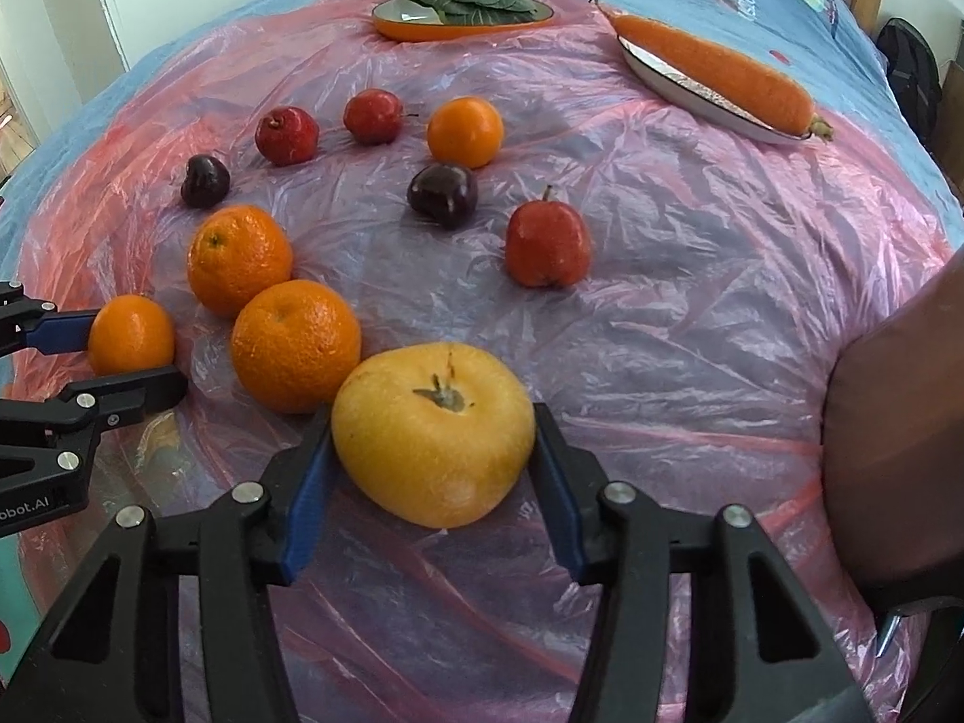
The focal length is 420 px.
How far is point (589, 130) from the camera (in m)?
0.20
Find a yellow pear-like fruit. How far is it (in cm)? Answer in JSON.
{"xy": [431, 425], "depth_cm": 9.2}
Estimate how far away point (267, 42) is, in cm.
31.9
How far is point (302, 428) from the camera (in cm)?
12.8
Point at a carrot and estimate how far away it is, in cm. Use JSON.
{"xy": [721, 70], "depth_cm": 22.9}
